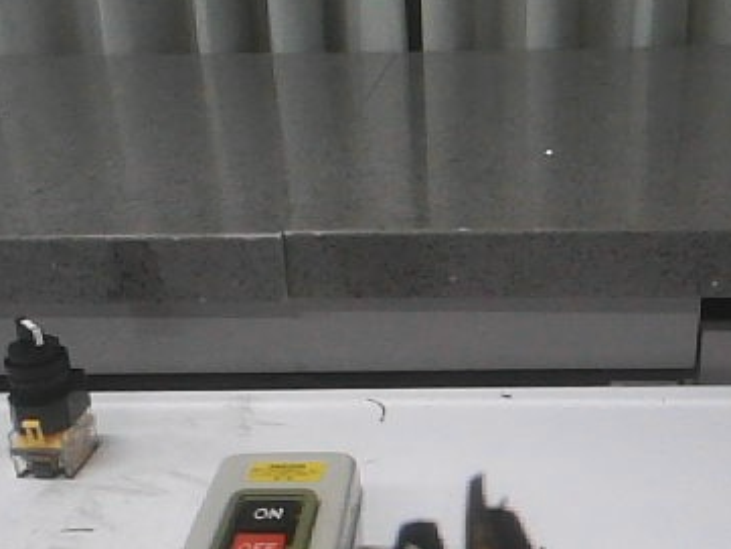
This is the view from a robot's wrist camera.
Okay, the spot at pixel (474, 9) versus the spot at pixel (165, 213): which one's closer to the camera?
The spot at pixel (165, 213).
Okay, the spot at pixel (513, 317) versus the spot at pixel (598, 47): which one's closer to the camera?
The spot at pixel (513, 317).
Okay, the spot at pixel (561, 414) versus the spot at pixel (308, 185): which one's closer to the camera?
The spot at pixel (561, 414).
